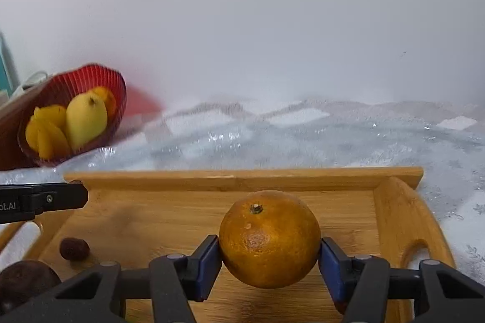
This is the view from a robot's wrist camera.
1. Suppose the robot is aiming for the orange mandarin seen at column 270, row 239 but is positioned above the dark round fruit seen at column 22, row 287 by mistake. To fix this, should it move right or left?
right
2. If the image's left-right axis were kept as is, which side of the dark round fruit seen at column 22, row 287 would the orange mandarin seen at column 270, row 239 be on: right or left?
right
